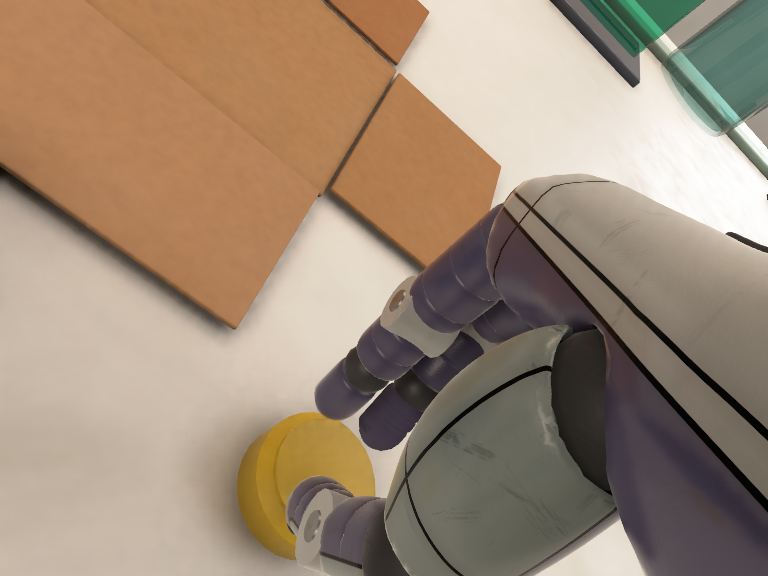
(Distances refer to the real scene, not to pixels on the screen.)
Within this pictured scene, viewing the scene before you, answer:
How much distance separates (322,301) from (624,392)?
187 mm

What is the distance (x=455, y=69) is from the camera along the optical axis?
417 millimetres

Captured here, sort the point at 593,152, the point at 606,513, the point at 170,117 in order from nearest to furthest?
the point at 606,513
the point at 170,117
the point at 593,152

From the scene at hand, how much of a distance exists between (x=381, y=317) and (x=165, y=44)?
170 millimetres

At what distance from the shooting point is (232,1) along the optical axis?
0.299 m

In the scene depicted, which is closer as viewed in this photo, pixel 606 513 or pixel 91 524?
pixel 606 513

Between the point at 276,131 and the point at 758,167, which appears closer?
the point at 276,131

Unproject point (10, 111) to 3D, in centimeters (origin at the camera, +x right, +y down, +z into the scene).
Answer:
(-11.9, -5.6, 19.9)

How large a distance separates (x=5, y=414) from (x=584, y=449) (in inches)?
5.99

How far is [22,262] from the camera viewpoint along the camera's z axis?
0.607 feet

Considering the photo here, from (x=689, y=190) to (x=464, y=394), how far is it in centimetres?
59.8

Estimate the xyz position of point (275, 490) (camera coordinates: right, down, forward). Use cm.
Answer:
(-3.2, 5.9, 18.3)

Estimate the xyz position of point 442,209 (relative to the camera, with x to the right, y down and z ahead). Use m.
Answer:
(0.030, -0.041, 0.322)

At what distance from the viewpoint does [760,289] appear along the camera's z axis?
6.6 cm

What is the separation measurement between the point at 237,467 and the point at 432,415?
12.1 cm

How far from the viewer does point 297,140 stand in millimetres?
281

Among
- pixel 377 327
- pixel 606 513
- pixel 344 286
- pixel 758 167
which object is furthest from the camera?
pixel 758 167

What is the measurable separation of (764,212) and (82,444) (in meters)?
0.791

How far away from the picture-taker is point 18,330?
176mm

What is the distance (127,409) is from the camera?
18.4 centimetres

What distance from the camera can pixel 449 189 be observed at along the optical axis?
1.098 feet

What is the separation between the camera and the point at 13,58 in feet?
0.684

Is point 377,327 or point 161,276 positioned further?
point 161,276
